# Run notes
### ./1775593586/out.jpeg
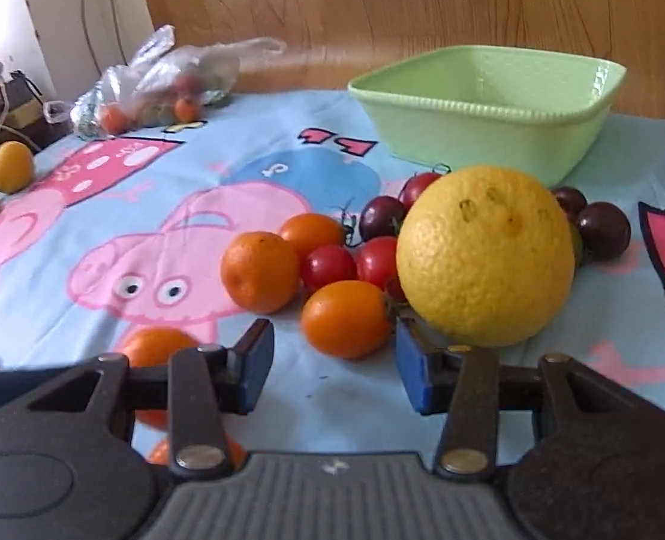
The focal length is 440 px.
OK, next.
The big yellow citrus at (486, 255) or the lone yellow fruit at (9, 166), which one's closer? The big yellow citrus
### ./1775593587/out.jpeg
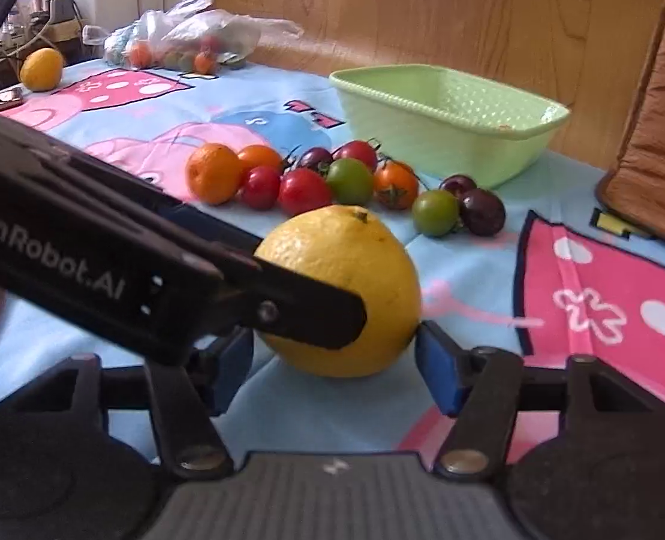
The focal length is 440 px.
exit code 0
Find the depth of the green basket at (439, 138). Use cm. 29 cm
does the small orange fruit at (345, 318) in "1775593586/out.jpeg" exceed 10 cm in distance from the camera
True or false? True
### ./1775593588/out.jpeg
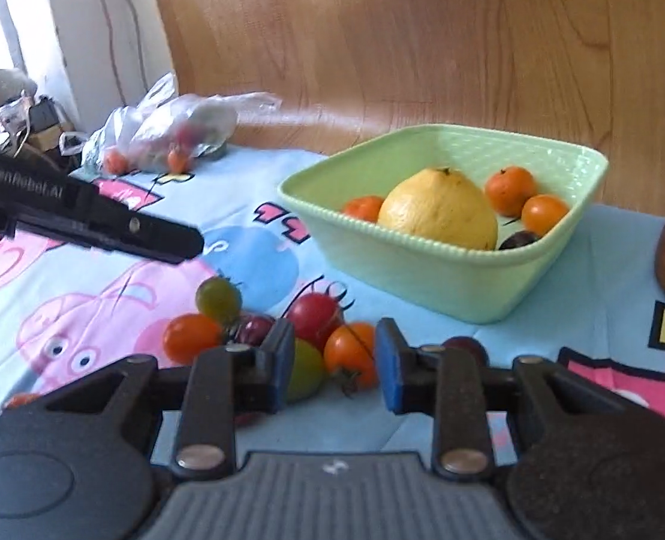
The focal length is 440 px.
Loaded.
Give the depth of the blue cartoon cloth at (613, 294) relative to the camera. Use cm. 21 cm
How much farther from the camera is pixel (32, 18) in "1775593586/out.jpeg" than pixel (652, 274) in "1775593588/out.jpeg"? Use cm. 35 cm
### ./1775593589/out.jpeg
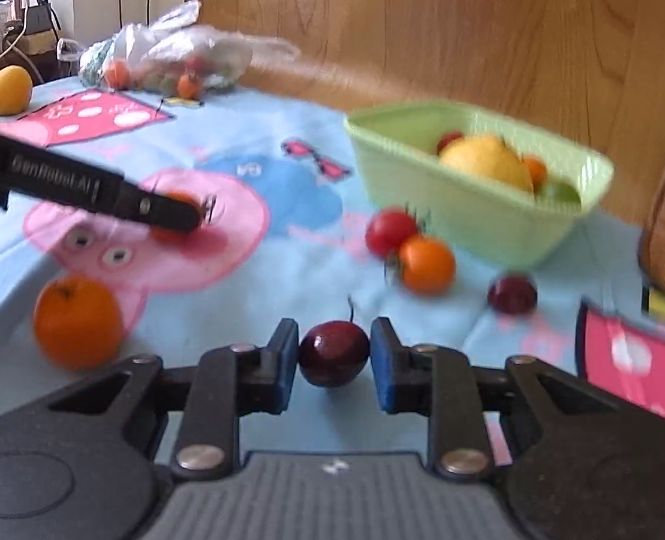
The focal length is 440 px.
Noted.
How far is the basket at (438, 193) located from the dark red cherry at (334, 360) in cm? 15 cm
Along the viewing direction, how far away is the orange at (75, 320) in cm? 16 cm
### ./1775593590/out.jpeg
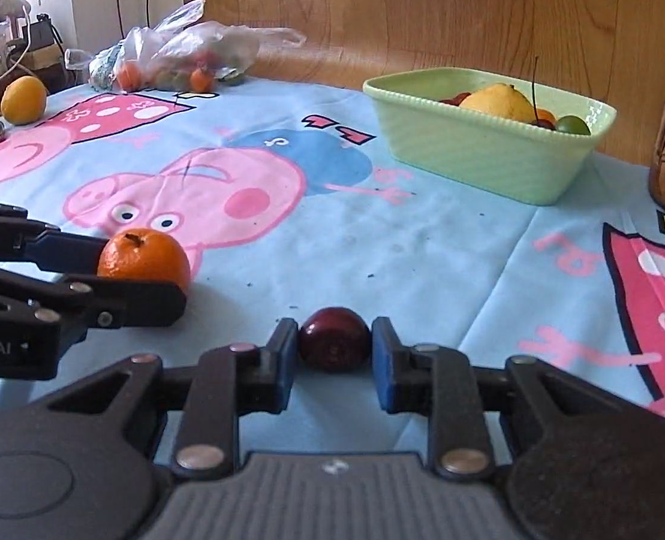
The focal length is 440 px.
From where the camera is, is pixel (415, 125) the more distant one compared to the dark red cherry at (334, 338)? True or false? True
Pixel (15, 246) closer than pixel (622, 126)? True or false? True
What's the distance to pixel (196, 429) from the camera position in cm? 7 cm
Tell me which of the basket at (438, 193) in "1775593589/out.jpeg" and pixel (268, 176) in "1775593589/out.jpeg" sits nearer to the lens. The basket at (438, 193) in "1775593589/out.jpeg"
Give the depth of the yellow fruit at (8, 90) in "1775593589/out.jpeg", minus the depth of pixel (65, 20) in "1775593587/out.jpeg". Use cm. -25 cm
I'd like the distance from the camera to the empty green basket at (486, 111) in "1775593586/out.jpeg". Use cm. 21 cm
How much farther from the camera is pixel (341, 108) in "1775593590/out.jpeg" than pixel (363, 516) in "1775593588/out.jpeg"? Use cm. 38 cm
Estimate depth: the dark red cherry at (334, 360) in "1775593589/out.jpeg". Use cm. 13 cm
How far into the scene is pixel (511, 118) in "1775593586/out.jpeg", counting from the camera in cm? 21 cm
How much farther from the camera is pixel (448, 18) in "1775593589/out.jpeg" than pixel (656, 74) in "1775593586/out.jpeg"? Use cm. 9 cm
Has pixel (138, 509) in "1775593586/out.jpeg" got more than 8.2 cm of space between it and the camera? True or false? False
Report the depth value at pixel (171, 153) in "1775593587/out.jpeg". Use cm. 33 cm
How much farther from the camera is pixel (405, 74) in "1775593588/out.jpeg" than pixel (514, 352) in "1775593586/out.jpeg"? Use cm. 25 cm
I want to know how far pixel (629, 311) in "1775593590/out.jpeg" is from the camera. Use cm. 18 cm
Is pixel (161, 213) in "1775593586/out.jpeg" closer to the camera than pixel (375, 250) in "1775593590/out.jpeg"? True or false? False
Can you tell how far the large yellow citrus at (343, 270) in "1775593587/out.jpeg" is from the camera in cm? 14 cm
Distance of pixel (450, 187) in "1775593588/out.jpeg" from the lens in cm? 22 cm
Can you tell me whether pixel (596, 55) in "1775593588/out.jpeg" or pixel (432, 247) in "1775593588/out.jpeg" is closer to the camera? Pixel (432, 247) in "1775593588/out.jpeg"
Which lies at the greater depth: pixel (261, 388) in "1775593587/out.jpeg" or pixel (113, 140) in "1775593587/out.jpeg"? Pixel (113, 140) in "1775593587/out.jpeg"
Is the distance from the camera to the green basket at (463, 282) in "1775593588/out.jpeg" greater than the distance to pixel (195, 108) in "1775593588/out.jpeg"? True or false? False
